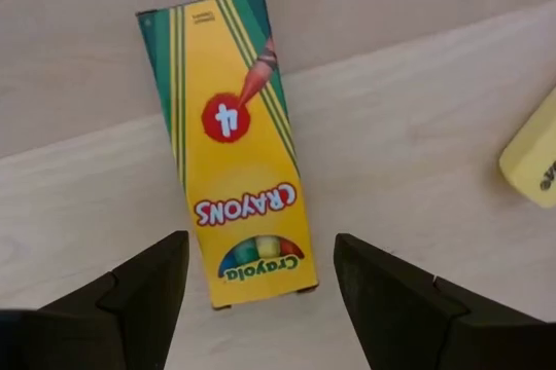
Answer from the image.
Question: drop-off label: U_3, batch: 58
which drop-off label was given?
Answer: U_3

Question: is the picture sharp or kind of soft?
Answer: a bit soft and blurry

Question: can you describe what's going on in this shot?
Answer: a yellow and green crayola crayon box lies on a light wood-look surface, upside down from the camera's view. two dark gripper fingers reach in from the bottom, on either side of the box's near end. part of another yellow object pokes in at the right edge.

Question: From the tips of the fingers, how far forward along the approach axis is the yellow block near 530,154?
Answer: around 1.6 cm

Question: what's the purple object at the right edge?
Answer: it's yellow, not purple

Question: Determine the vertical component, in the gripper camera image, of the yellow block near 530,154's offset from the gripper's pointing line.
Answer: 2.7 cm up

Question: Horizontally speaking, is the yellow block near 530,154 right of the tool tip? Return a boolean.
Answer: true

